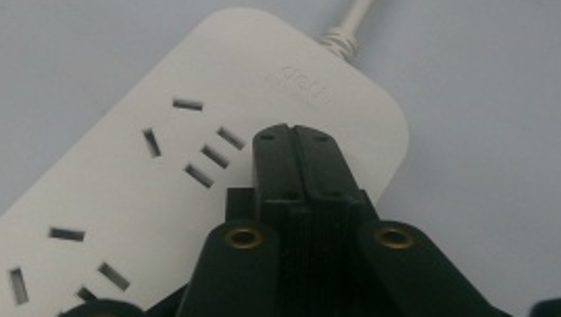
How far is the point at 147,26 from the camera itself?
0.510 ft

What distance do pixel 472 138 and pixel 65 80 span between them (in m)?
0.142

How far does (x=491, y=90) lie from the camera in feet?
0.585

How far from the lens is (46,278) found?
9.2 centimetres

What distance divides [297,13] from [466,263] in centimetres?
10.5

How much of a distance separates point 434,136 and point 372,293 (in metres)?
0.109

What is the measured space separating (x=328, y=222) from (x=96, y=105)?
0.096 m

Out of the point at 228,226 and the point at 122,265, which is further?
the point at 122,265

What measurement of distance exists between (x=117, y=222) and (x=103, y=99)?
0.058m

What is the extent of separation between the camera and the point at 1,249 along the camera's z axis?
0.303ft

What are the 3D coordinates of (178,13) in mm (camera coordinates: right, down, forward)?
(-37, -53, 160)

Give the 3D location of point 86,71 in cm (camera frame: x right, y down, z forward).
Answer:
(-6.5, -2.9, 14.4)

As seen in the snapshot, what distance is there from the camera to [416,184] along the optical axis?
0.157 meters

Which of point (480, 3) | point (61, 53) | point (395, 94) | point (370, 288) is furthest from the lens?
point (480, 3)

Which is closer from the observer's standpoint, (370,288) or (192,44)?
(370,288)

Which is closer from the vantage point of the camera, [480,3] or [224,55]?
[224,55]

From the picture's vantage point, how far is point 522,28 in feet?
0.637

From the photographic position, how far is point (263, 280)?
0.064 meters

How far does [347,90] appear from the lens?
126mm

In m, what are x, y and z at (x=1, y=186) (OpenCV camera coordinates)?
(-0.082, 0.008, 0.125)

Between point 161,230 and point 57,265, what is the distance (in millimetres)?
23

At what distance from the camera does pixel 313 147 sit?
93 mm

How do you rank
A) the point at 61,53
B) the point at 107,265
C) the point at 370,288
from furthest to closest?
the point at 61,53, the point at 107,265, the point at 370,288
